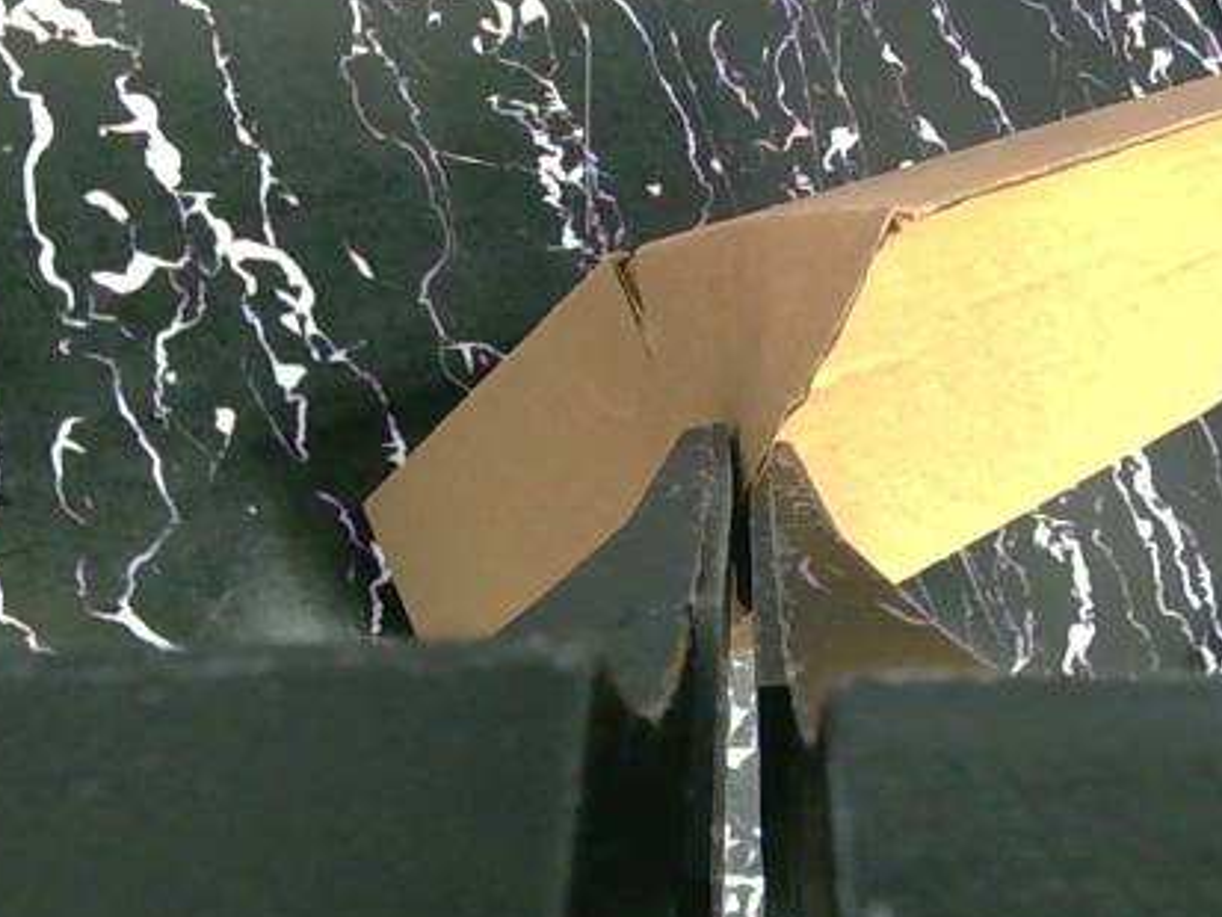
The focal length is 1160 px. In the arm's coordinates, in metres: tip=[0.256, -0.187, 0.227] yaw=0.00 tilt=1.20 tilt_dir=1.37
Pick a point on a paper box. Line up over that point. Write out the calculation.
Paper box: at (986, 320)
Spot straight below the gripper: (410, 556)
Error right in the image ≈ 0.056 m
Error up in the image ≈ 0.030 m
Image right, in the arm's axes = (cos(yaw), sin(yaw)) = (cos(0.00), sin(0.00)) = (1.000, 0.000)
Image up, in the arm's axes = (-sin(yaw), cos(yaw)) = (0.000, 1.000)
Move = error right × image right + error up × image up = 0.056 × (1.000, 0.000) + 0.030 × (0.000, 1.000) = (0.056, 0.030) m
Target = tip + move = (0.256, -0.187) + (0.056, 0.030) = (0.312, -0.157) m
Distance to move = √(0.056² + 0.030²) = 0.064 m
Lined up before moving (within 0.02 m)? 0.064 ≥ 0.02, so no
